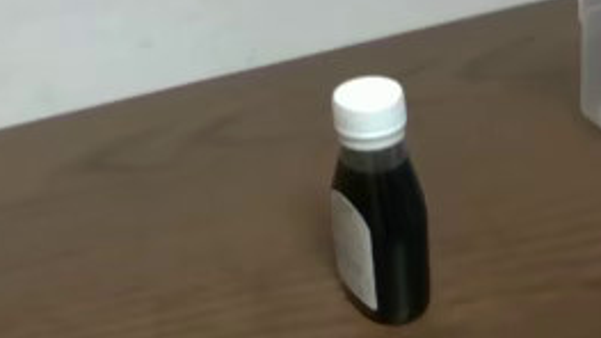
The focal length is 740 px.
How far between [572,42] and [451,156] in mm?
188

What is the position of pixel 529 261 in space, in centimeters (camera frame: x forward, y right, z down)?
(37.7, 11.2, 4.6)

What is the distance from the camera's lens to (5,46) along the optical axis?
1.851 ft

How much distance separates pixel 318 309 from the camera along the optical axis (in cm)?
36.5

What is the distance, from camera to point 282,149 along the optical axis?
1.653 feet

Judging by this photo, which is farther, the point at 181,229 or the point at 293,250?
the point at 181,229

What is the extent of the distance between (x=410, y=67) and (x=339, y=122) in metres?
0.29

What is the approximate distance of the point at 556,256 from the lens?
378mm

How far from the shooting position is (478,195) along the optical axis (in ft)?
1.41

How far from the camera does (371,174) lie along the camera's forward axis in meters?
0.31

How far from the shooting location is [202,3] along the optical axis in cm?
58.8

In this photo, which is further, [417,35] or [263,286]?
[417,35]

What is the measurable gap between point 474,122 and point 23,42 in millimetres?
344

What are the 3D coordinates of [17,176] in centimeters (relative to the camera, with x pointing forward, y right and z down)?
(52.2, -20.5, 0.6)

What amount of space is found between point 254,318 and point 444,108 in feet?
0.76

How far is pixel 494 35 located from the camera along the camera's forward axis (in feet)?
2.04

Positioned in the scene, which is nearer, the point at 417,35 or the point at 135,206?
the point at 135,206

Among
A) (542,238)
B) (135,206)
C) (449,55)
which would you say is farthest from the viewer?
(449,55)

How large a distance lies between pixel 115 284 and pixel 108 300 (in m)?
0.01

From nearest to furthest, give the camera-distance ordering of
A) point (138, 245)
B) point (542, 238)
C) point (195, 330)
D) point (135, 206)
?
point (195, 330)
point (542, 238)
point (138, 245)
point (135, 206)

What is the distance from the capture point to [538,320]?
34.2 centimetres

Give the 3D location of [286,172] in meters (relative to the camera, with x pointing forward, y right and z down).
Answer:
(0.480, -0.010, 0.002)

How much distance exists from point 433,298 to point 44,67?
37.4cm
